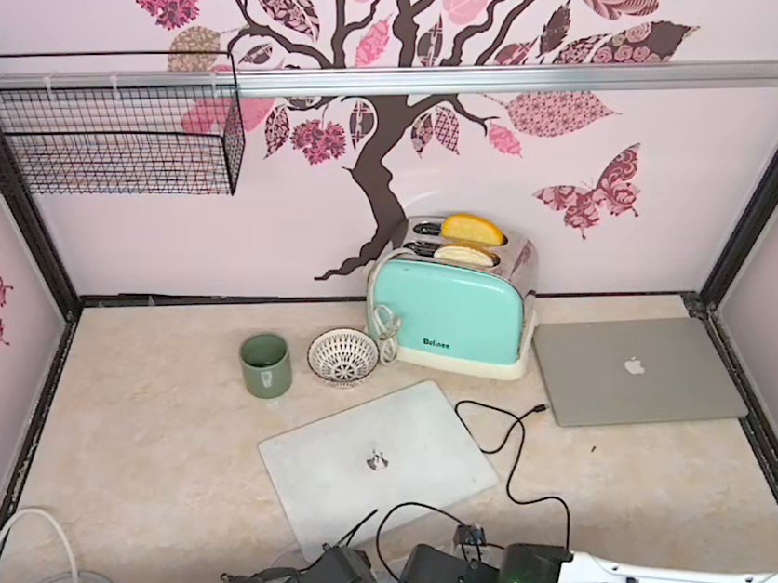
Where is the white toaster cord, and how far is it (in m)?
(386, 328), 1.045 m
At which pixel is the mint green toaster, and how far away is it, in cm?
(461, 305), 102.2 cm
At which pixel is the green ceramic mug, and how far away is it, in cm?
(266, 358), 108.5 cm
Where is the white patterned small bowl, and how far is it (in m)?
(342, 356), 1.132 m
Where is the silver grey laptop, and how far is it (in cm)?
(594, 373), 111.5 cm
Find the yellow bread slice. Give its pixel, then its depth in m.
(456, 228), 1.067 m
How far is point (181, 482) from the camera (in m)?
1.007
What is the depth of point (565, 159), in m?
1.064
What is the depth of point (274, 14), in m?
0.892
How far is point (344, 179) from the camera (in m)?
1.094
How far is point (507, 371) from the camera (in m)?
1.075
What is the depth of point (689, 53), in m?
0.939
